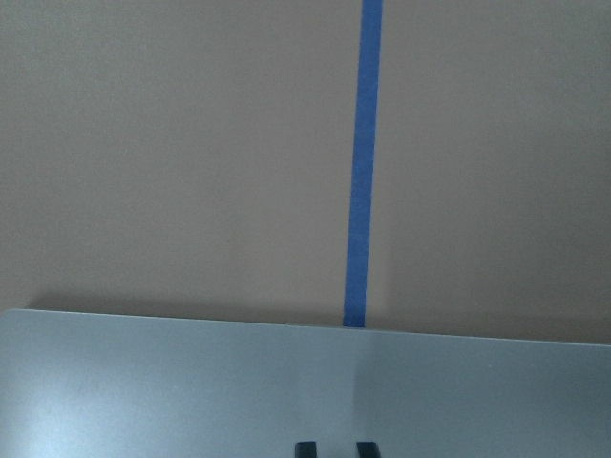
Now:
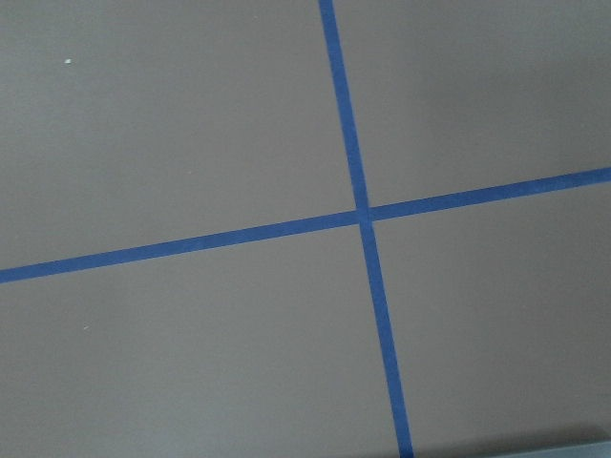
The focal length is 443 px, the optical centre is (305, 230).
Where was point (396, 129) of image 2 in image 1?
out of view
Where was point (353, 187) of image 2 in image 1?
out of view
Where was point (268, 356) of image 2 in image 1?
[186, 127]
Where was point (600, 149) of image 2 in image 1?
out of view
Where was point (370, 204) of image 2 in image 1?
out of view
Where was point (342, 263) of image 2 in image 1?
[327, 19]
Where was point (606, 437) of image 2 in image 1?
out of view
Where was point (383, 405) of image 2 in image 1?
[338, 234]
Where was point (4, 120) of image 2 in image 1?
out of view
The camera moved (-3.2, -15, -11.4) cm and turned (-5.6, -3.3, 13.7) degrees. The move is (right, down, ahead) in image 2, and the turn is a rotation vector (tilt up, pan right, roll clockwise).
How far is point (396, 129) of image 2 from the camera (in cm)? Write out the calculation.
Match in image 1: out of view, so can't triangulate
Depth ≈ 31.6 cm
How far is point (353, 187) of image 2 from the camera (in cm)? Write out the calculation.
Match in image 1: out of view, so can't triangulate
Depth ≈ 31.9 cm
